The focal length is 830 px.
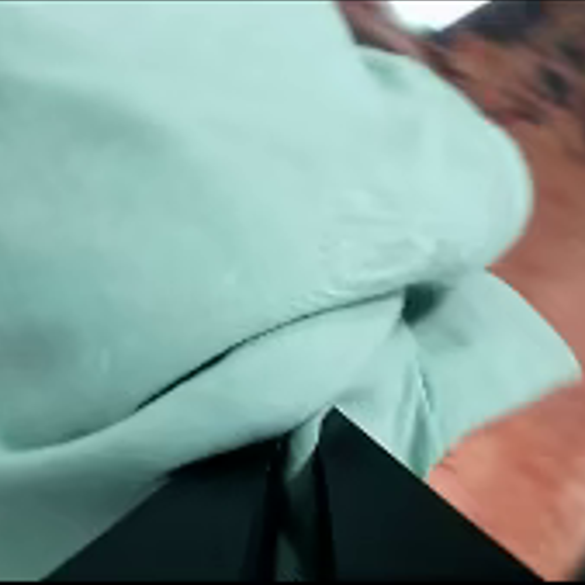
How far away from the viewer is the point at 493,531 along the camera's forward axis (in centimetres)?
52.1

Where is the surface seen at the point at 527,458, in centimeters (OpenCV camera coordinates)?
(15.4, 10.9, 54.3)

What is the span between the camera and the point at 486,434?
0.528 metres

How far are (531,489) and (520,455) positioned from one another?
0.024 m

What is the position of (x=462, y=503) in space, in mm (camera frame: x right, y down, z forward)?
(105, 131, 513)

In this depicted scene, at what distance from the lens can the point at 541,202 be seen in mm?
578

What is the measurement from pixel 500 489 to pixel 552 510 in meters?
0.047

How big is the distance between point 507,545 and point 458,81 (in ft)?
1.002

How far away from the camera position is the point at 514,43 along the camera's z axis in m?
0.591

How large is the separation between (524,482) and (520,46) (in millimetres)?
304

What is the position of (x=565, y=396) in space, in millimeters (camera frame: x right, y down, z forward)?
(186, 71, 566)

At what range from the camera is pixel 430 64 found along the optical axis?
21.73 inches

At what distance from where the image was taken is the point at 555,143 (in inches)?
23.29

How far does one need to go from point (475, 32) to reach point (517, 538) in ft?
1.117

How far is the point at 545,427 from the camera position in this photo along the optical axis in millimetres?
553

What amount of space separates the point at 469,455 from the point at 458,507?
0.107 ft

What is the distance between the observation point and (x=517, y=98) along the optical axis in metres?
0.582

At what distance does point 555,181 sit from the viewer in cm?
58.7
